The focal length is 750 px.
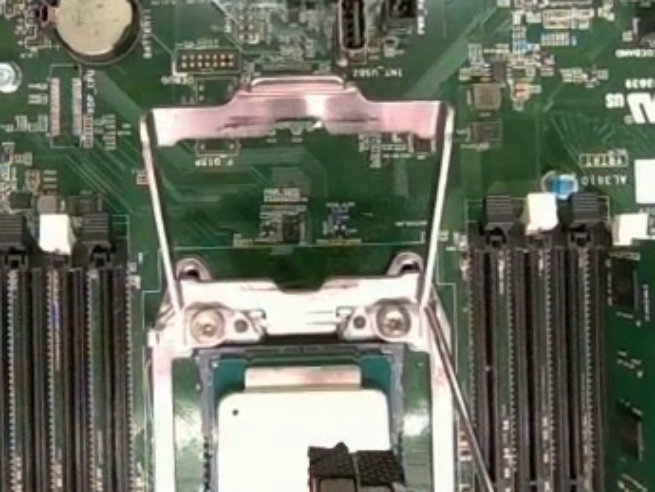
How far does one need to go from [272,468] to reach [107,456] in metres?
0.043

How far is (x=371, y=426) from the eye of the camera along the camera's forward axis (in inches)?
7.40

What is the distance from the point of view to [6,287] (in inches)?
7.36

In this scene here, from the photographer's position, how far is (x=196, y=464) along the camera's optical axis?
0.635ft

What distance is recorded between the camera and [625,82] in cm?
19.5

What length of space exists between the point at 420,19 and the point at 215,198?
70 mm

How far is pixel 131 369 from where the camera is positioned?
192 millimetres

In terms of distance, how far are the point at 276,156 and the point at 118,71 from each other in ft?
0.152

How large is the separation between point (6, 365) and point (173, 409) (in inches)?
1.71

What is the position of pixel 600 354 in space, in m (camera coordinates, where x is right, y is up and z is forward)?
(0.069, -0.027, 0.193)

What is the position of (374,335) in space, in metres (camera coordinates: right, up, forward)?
(0.012, -0.022, 0.190)

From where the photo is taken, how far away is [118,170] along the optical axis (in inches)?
7.50

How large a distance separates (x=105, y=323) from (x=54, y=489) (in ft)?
0.143

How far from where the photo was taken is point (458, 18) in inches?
7.58

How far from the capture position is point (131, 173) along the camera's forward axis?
191 mm

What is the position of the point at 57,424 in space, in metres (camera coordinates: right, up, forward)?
(-0.068, -0.045, 0.192)

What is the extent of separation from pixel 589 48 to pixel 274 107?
0.084 metres

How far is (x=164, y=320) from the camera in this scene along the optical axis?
19.0cm
